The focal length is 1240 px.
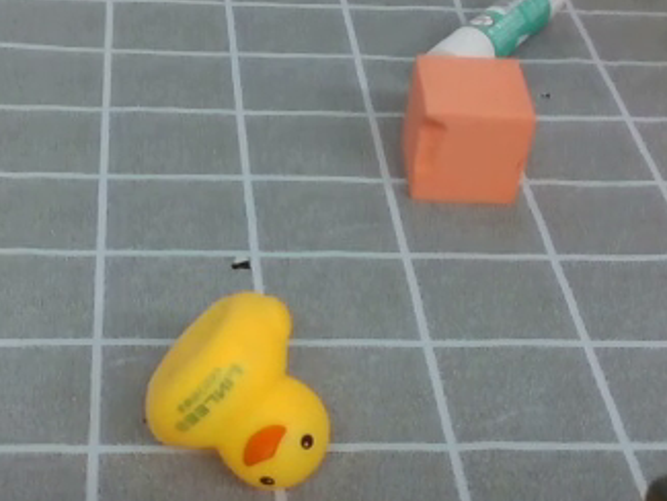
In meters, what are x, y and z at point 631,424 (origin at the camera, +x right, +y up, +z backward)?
(0.080, -0.047, -0.342)

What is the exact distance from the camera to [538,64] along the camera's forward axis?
479mm

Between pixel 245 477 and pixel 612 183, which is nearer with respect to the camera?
pixel 245 477

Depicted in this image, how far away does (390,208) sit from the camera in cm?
40.1

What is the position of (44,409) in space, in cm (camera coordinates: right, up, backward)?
(-7.5, -4.2, -31.9)

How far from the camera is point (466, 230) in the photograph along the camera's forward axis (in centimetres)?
39.7

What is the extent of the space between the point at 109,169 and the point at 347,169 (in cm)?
7.9

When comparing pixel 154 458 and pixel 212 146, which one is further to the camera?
pixel 212 146

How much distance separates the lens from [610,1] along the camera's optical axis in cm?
52.3

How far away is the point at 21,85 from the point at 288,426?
0.636 ft

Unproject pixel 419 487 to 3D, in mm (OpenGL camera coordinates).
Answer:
(22, -60, -315)

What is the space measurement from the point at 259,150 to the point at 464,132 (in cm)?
7.1

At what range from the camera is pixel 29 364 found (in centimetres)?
33.1

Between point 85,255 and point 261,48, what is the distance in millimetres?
136

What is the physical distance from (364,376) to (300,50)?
0.169 m

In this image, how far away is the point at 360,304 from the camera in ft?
1.196

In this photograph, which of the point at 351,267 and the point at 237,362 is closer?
the point at 237,362

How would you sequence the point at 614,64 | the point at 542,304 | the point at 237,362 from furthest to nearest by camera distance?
1. the point at 614,64
2. the point at 542,304
3. the point at 237,362

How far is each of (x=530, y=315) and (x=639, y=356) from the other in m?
0.032

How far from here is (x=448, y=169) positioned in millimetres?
398

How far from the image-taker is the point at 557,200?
415 mm

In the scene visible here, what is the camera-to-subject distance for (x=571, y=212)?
0.410m

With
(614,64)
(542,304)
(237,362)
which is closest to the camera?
(237,362)
